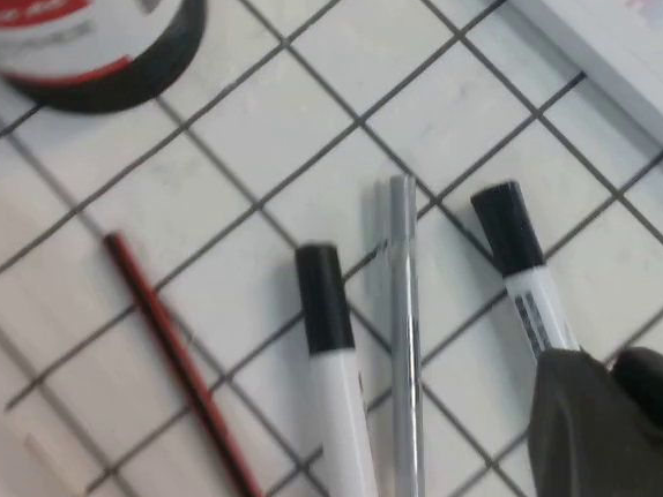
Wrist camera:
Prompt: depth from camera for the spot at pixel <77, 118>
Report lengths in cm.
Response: Around 25.1 centimetres.

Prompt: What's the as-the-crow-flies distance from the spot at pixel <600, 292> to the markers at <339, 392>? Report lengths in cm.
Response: Around 9.5 centimetres.

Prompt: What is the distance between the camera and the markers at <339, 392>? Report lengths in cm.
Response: Around 22.1 centimetres.

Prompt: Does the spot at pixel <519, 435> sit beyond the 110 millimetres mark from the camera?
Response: Yes.

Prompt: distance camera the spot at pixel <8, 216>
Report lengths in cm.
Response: Around 24.5 centimetres.

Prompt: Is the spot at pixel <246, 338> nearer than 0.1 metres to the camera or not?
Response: No.

